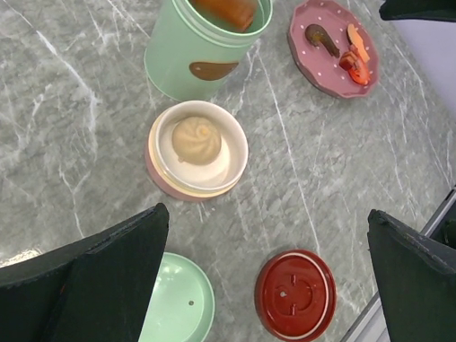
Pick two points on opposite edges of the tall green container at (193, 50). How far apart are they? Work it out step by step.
True size ≈ 9.9 cm
Opposite edges: (159, 14), (250, 44)
Size in pixels = √((250 − 159)² + (44 − 14)²) = 96 px
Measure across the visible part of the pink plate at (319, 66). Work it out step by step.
True size ≈ 19.4 cm
Opposite edges: (300, 4), (365, 95)
Size in pixels = √((365 − 300)² + (95 − 4)²) = 112 px
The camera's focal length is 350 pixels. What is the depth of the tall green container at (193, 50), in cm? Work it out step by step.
Distance from the camera = focal length × true size / size in pixels = 350 × 9.9 / 96 = 36.1 cm
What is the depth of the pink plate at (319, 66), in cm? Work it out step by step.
Distance from the camera = focal length × true size / size in pixels = 350 × 19.4 / 112 = 60.6 cm
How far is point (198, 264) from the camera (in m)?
0.418
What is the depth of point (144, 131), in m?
0.427
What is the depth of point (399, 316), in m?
0.111
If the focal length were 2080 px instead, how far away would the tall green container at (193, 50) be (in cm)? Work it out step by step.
Distance from the camera = focal length × true size / size in pixels = 2080 × 9.9 / 96 = 214.5 cm
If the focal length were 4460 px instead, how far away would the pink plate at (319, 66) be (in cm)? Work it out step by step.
Distance from the camera = focal length × true size / size in pixels = 4460 × 19.4 / 112 = 772.5 cm
